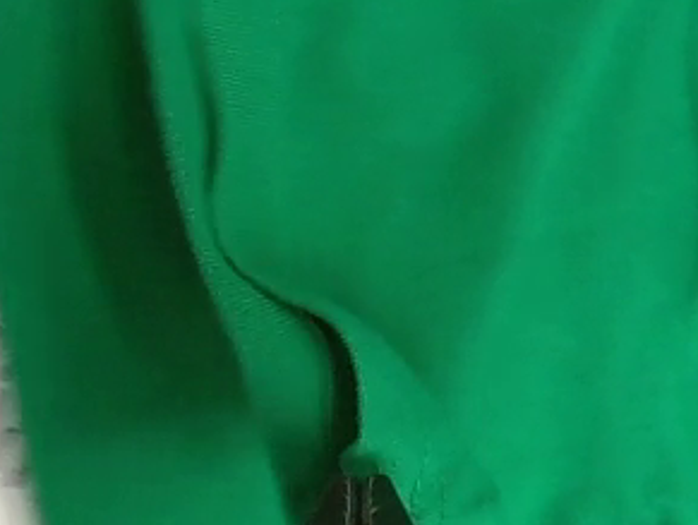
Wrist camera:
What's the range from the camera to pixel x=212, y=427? 17 centimeters
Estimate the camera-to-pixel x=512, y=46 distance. 17 centimeters
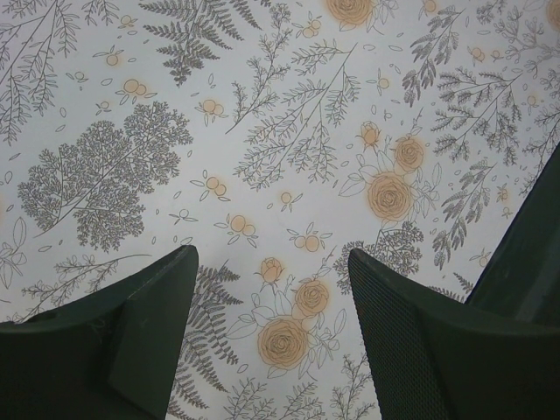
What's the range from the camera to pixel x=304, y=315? 27 centimeters
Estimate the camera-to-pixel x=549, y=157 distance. 32 centimeters
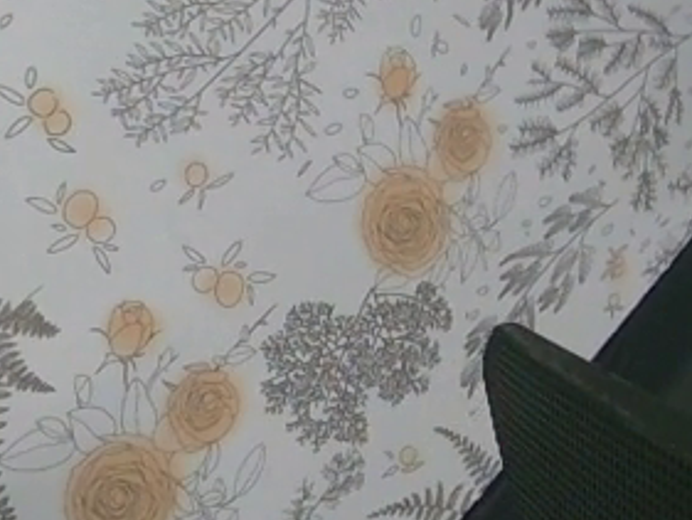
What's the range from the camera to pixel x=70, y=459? 31 centimeters
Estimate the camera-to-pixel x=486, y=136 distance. 40 centimeters
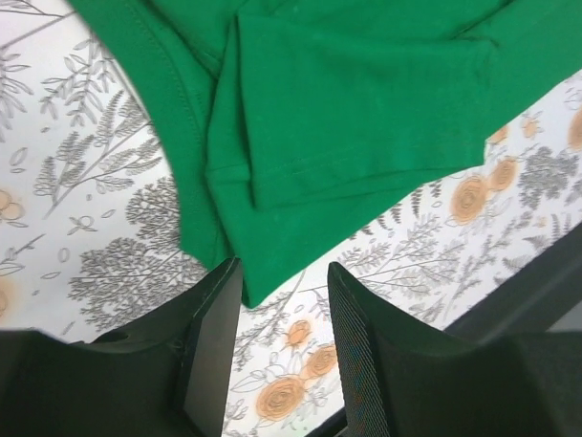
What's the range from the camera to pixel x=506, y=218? 34 centimeters
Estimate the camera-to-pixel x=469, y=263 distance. 33 centimeters
